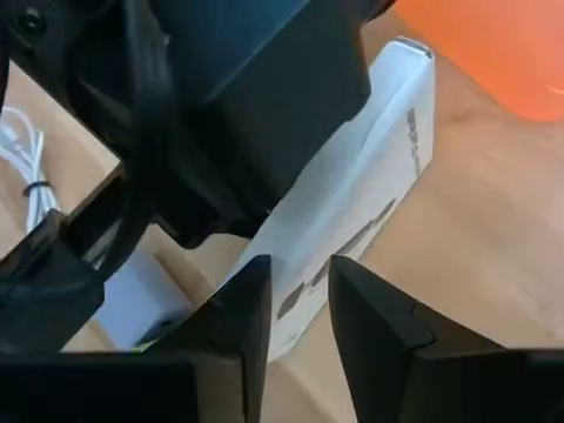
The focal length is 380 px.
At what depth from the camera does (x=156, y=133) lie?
2.70 inches

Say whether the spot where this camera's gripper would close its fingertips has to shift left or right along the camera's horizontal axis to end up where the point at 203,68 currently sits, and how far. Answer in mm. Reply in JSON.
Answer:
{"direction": "left", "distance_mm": 22}

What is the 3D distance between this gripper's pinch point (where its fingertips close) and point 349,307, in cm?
2.3

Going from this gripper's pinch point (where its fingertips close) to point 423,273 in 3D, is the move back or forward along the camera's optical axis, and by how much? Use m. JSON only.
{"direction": "forward", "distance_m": 0.064}

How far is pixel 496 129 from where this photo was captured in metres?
0.17

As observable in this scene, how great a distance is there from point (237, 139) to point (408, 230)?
0.417 ft

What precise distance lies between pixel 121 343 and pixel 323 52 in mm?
177

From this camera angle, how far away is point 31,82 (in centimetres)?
29.6

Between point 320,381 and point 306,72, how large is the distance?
15.1 cm

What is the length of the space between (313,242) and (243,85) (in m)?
0.06

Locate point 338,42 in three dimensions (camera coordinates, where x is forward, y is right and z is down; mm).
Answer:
(78, 12, -34)

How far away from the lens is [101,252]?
0.412 ft

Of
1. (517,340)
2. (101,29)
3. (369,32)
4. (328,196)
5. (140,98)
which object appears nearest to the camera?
(140,98)

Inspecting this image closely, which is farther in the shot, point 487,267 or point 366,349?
point 487,267

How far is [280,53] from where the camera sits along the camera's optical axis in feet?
0.23

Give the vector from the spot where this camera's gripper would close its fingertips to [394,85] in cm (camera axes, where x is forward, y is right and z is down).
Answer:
(0.7, 2.6, -5.7)

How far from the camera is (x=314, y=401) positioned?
0.590ft

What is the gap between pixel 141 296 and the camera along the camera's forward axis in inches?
7.60

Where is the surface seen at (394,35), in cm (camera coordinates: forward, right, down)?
(19.7, 5.8, -9.0)

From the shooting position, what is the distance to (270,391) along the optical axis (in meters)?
0.19

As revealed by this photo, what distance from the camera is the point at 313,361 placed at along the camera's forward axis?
0.601ft

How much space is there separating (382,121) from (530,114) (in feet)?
0.32

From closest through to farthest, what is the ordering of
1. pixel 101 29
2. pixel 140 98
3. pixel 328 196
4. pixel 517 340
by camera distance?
pixel 140 98
pixel 101 29
pixel 328 196
pixel 517 340

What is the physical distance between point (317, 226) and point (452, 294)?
8.8cm

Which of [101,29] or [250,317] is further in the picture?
[101,29]

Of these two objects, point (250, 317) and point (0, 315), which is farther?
point (0, 315)

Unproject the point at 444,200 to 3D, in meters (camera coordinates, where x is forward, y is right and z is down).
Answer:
(0.175, 0.074, -0.005)
